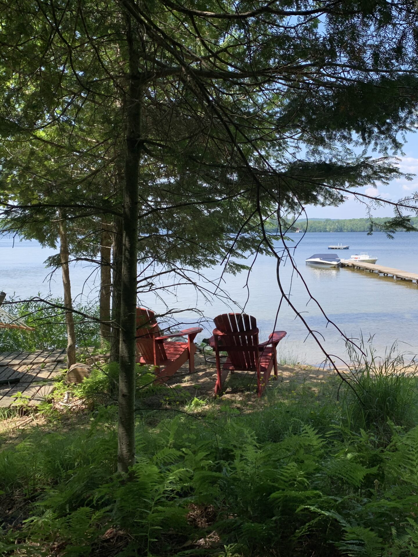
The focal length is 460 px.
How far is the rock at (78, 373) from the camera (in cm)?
584.8
